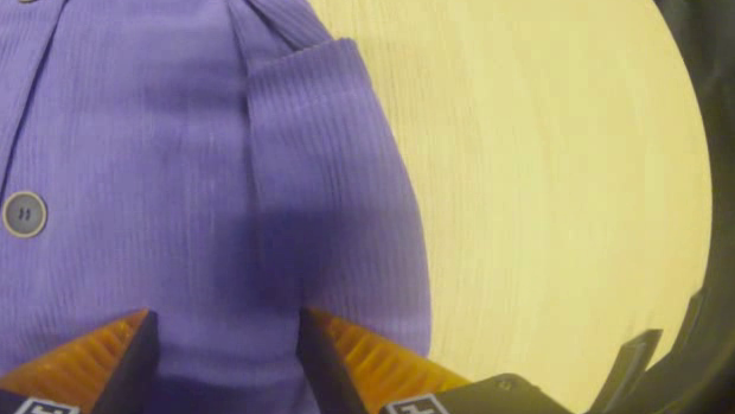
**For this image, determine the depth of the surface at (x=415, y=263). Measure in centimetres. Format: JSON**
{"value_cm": 13.4}

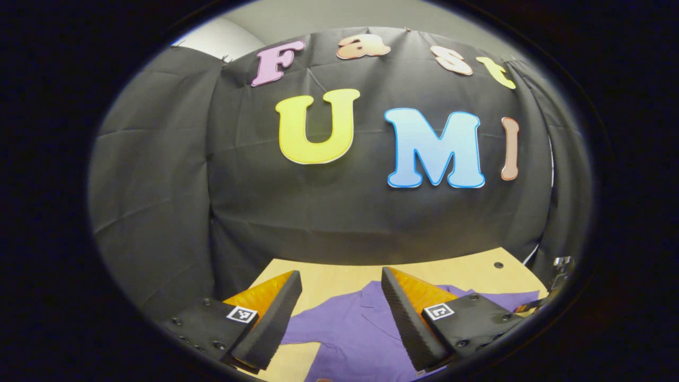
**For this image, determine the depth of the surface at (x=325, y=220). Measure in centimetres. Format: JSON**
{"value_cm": 69.5}

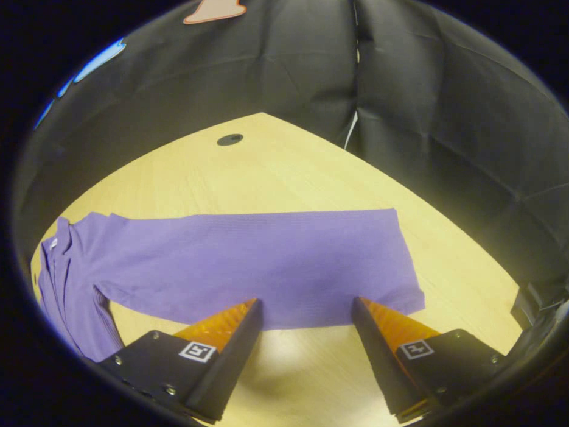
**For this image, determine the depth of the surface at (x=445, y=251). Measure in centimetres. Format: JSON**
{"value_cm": 15.4}

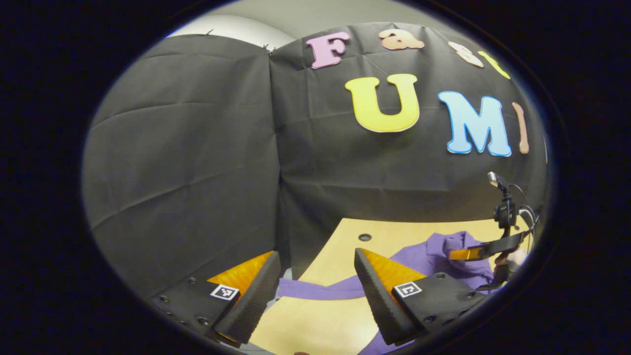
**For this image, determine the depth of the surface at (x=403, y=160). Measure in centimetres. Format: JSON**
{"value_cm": 65.8}

